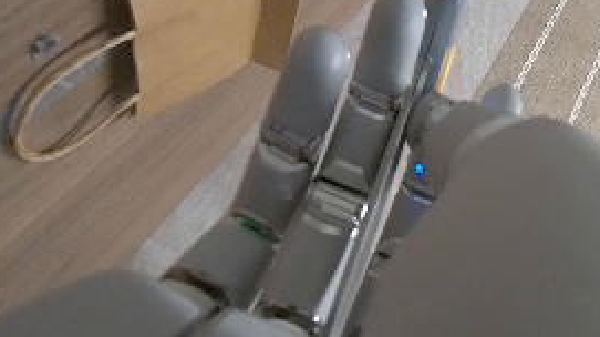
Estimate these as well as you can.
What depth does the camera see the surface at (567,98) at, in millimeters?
The surface at (567,98) sits about 782 millimeters away.
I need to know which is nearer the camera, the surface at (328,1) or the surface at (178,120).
The nearer one is the surface at (178,120).
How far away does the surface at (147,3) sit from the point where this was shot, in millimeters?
Roughly 347 millimeters from the viewpoint.
